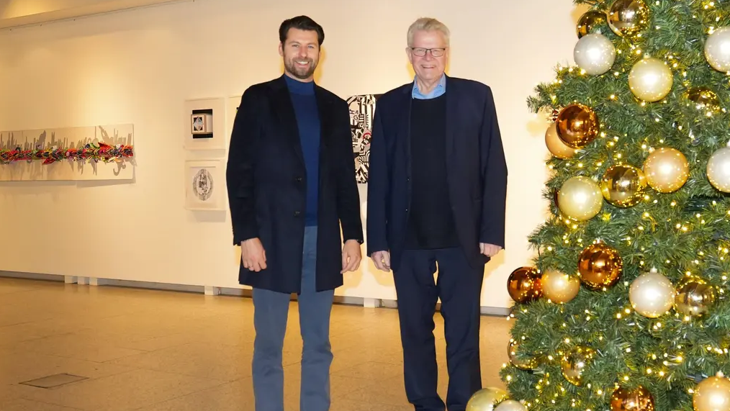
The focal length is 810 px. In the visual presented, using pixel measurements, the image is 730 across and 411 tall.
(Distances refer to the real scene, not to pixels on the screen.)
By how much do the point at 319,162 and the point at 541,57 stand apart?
14.2ft

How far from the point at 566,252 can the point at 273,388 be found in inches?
59.3

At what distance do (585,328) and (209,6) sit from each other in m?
7.81

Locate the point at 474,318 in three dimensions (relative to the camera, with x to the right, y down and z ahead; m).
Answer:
(0.48, 0.50, 3.56)

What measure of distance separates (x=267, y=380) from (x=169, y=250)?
665 centimetres

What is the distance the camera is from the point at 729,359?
6.92 ft

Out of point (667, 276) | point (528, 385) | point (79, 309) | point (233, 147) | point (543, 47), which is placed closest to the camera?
point (667, 276)

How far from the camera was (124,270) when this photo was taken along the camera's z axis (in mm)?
10268

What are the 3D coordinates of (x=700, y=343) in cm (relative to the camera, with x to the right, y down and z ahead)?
(90, 37, 212)

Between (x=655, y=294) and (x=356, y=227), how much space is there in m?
1.63

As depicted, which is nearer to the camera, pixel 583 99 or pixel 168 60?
pixel 583 99

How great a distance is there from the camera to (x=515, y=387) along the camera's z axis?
268 centimetres

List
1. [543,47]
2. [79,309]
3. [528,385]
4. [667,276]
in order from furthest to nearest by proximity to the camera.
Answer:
[79,309]
[543,47]
[528,385]
[667,276]

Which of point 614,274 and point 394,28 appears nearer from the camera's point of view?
point 614,274

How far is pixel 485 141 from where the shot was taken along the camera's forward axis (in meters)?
3.56

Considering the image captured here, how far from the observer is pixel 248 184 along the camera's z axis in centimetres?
338

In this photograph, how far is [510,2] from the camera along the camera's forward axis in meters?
7.34

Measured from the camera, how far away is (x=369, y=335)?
21.1ft

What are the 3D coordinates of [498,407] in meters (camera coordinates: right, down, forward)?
(0.43, 0.65, 2.60)

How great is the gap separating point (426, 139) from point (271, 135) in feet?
2.20

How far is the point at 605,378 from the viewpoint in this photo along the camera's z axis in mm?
2278

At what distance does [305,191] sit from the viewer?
11.1 feet

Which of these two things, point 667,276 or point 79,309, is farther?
point 79,309
